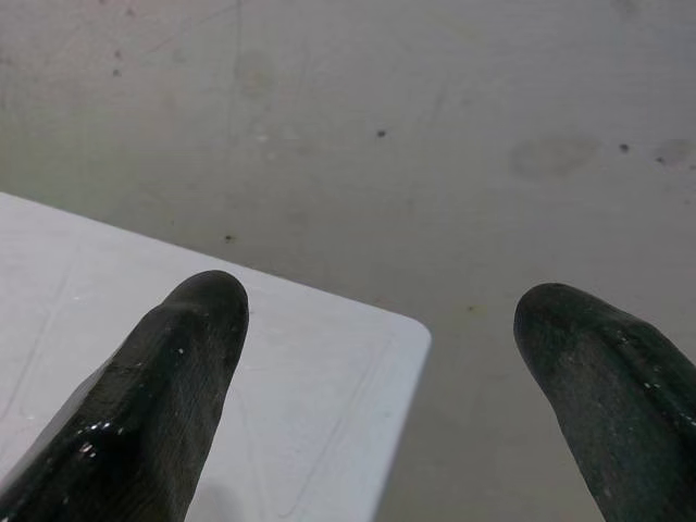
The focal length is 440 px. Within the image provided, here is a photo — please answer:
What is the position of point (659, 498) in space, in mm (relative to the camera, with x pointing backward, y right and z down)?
(-62, 42, 33)

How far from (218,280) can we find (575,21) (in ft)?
1.465

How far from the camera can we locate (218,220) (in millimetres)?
614

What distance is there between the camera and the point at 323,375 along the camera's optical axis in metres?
0.281

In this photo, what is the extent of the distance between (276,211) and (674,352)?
53.6 cm

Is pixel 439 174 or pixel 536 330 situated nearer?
pixel 536 330

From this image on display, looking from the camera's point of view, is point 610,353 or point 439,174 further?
point 439,174

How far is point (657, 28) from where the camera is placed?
1.279ft

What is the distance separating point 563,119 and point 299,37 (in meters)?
0.293

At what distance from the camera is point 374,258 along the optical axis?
0.553 m

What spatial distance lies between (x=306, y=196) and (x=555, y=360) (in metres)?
0.489

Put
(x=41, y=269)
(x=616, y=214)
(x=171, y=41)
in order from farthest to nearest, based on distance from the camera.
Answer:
(x=171, y=41) → (x=616, y=214) → (x=41, y=269)

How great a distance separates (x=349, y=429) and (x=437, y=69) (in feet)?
1.214

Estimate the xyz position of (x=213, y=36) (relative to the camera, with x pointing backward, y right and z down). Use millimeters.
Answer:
(-524, -167, -263)

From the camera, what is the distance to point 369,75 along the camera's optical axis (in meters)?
0.482

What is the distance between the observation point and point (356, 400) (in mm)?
264

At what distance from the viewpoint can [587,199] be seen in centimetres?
45.2

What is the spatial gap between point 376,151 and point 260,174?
0.158 meters

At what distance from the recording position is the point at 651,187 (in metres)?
0.430

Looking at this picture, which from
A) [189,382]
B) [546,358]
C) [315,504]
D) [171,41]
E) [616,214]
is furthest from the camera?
[171,41]

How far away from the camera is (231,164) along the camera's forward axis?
0.577m

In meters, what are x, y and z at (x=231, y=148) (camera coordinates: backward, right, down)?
(-0.569, -0.159, -0.141)

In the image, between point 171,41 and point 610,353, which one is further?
point 171,41
